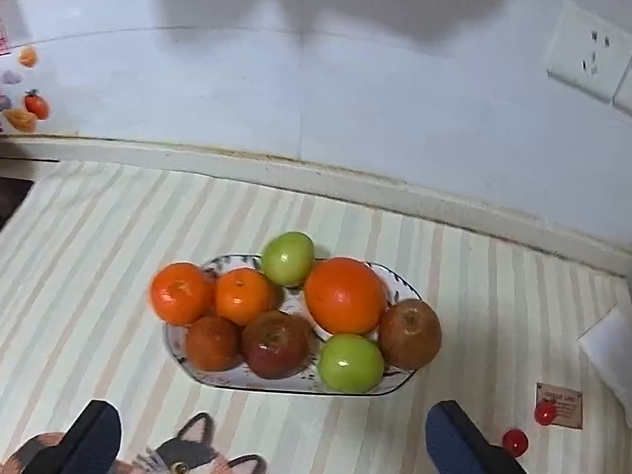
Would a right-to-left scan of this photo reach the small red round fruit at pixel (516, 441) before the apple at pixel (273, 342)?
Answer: Yes.
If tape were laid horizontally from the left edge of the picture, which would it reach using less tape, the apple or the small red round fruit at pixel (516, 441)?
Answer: The apple.
